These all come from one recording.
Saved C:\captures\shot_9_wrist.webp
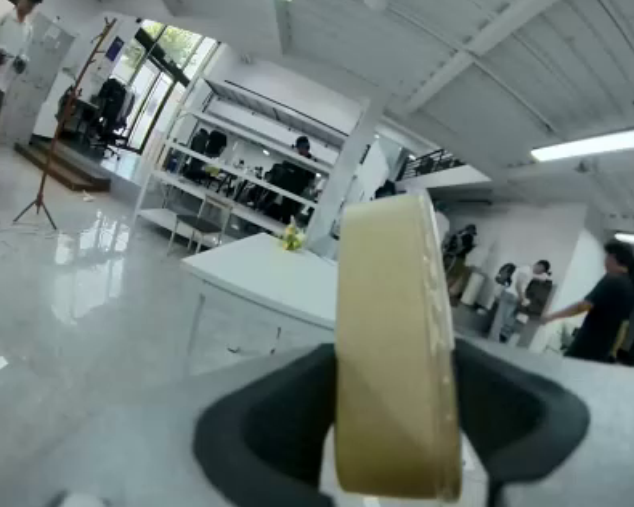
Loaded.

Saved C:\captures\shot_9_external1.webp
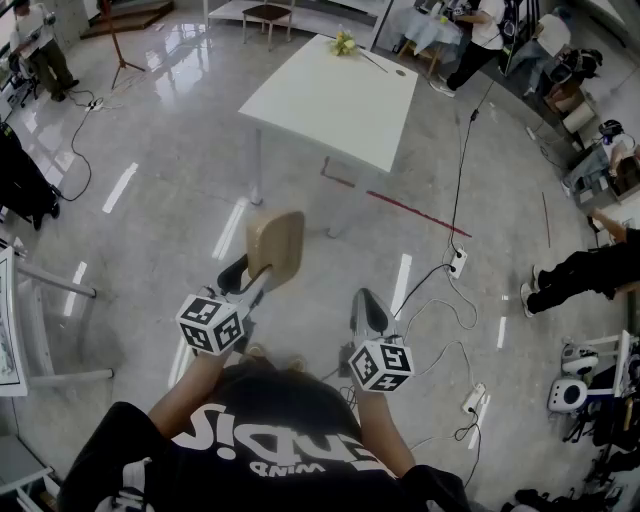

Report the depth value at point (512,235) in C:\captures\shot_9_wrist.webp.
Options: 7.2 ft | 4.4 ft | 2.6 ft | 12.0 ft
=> 12.0 ft
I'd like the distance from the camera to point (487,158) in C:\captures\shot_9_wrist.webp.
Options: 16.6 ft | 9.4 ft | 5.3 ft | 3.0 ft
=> 9.4 ft
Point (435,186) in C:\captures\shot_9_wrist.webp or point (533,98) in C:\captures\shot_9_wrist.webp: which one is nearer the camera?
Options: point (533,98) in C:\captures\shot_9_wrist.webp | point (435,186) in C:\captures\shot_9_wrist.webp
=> point (533,98) in C:\captures\shot_9_wrist.webp
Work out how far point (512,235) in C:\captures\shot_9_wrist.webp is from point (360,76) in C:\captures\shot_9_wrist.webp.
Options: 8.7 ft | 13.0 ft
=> 13.0 ft
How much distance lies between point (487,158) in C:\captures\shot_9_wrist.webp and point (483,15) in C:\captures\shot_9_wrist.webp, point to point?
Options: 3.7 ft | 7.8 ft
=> 7.8 ft
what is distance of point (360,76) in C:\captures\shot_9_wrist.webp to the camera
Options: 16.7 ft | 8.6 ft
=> 8.6 ft
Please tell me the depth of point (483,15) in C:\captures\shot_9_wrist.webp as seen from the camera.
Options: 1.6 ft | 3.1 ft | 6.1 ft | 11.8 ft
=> 3.1 ft
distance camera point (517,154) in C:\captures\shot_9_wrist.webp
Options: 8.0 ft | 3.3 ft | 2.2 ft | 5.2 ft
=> 8.0 ft
